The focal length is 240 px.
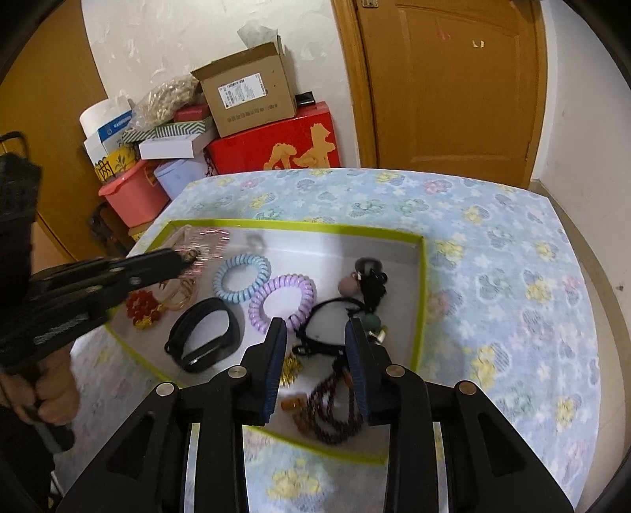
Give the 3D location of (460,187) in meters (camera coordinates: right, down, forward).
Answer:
(0.173, -0.091, 0.240)

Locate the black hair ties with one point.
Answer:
(334,315)

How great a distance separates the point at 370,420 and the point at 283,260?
17.0 cm

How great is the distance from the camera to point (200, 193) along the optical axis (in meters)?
0.357

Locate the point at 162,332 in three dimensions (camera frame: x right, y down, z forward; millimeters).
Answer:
(-145, 64, 192)

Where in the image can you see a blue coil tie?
(240, 277)

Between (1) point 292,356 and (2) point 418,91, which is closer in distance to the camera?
(1) point 292,356

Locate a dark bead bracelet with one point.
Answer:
(331, 414)

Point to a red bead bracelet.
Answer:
(143, 310)

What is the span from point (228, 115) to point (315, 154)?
30.2cm

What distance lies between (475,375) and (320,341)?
111mm

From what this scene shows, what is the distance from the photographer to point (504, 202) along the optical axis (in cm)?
21.1

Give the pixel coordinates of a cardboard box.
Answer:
(249, 92)

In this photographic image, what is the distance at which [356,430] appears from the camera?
0.380 ft

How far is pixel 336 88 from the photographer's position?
667mm

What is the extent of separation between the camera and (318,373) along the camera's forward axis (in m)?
0.147

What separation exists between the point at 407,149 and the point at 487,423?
94.9 cm

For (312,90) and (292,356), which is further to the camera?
(312,90)

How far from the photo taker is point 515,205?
20.5cm

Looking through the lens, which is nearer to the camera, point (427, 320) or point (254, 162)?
point (427, 320)

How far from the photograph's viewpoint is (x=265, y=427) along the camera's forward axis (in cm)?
12.9

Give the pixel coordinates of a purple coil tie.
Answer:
(282, 300)

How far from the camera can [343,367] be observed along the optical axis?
0.135 meters
